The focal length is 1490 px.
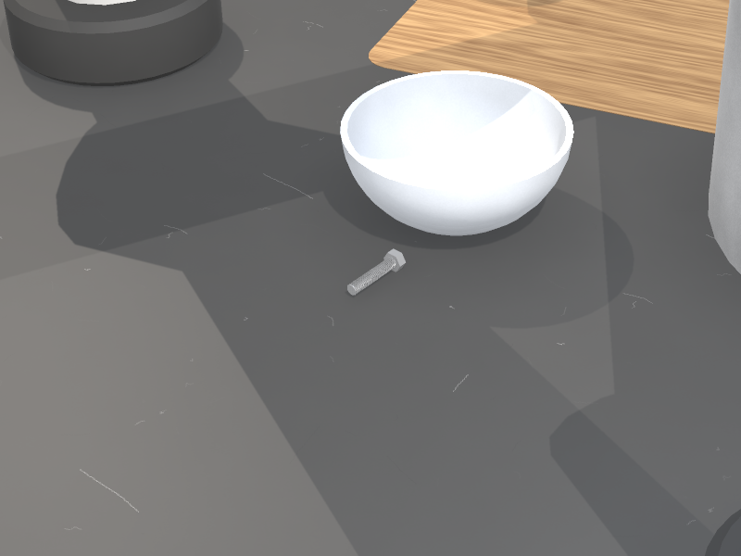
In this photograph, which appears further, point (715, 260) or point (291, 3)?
point (291, 3)

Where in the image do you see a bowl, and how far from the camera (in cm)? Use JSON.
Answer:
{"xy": [456, 149], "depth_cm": 66.8}

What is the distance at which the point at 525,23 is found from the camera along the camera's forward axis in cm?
78.4

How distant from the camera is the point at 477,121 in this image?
0.667m

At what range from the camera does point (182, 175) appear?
2.203ft

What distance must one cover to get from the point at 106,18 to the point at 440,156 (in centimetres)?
18.2

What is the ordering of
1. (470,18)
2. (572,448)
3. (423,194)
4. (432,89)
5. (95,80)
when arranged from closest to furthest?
(572,448)
(423,194)
(432,89)
(95,80)
(470,18)

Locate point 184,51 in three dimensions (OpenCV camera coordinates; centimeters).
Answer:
(-9.2, -11.3, 74.2)

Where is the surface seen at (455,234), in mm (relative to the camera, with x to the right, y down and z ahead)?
(35, -18, 618)

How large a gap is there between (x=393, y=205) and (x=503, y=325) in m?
0.068

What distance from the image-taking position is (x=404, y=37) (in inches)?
30.47

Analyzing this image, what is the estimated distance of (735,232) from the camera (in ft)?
1.965

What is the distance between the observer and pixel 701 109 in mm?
709

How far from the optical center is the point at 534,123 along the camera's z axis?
65.1 cm

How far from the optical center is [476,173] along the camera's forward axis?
0.660 meters

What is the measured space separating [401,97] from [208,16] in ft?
0.461

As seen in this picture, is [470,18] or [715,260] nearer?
[715,260]

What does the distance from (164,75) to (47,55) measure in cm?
5.8
